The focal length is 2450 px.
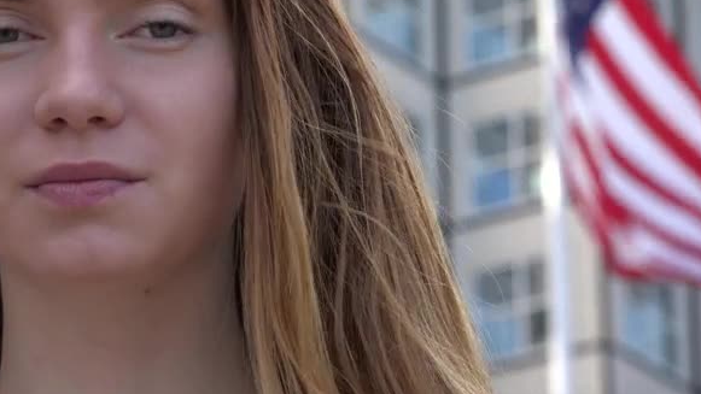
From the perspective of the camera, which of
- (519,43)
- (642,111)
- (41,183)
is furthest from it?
(519,43)

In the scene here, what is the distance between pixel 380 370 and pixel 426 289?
10 cm

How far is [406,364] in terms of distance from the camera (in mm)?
2009

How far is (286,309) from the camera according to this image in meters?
1.97

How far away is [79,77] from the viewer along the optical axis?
6.07 ft

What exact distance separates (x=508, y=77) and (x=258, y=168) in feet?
97.2

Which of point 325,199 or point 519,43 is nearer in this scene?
point 325,199

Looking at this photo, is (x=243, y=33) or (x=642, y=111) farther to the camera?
(x=642, y=111)

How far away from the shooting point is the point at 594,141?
12.3 metres

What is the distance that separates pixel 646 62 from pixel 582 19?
1.18 m

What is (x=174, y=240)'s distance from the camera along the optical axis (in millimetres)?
1925

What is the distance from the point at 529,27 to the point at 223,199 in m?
30.2

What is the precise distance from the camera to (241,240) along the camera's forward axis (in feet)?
6.66

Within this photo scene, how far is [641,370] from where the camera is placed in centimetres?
3013

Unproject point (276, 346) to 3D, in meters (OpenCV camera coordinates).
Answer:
(-0.06, 0.12, 1.96)

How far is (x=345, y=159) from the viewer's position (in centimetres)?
210

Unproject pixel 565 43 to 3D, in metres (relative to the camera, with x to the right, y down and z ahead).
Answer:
(1.18, -0.84, 13.47)

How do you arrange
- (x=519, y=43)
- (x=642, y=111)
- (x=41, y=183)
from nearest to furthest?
(x=41, y=183)
(x=642, y=111)
(x=519, y=43)

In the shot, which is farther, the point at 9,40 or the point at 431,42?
the point at 431,42

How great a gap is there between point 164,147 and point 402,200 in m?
0.28

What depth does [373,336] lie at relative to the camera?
203 cm

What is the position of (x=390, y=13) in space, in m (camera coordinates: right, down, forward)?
(0.52, -2.37, 31.69)

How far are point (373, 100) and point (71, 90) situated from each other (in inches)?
14.1
